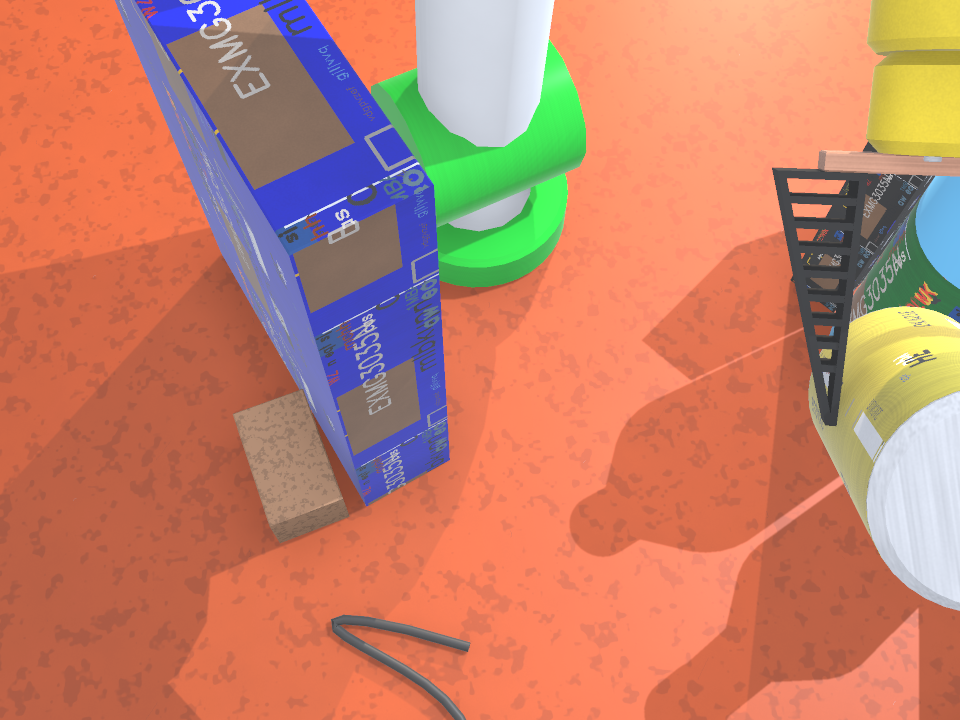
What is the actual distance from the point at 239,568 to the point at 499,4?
1.200 feet

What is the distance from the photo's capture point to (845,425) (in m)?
0.33

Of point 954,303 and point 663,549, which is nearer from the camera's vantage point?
point 954,303

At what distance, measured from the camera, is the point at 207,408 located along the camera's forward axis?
68.6cm

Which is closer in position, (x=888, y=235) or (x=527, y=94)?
(x=527, y=94)

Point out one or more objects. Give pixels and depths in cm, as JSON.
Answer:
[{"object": "box", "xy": [311, 218], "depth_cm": 38.5}]

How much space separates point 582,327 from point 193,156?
0.949 ft

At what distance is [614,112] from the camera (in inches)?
31.15

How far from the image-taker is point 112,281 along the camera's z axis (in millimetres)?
726

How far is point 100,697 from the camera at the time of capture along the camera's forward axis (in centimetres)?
60.8

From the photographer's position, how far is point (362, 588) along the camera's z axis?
2.087 feet

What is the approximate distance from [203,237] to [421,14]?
27.6 cm

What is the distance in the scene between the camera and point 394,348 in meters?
0.49

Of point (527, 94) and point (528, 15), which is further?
point (527, 94)

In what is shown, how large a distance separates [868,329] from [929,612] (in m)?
0.34

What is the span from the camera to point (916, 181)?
0.58m

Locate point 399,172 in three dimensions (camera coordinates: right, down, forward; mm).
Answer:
(-30, -71, 394)

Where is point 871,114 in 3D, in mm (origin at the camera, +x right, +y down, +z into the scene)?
(119, -75, 316)
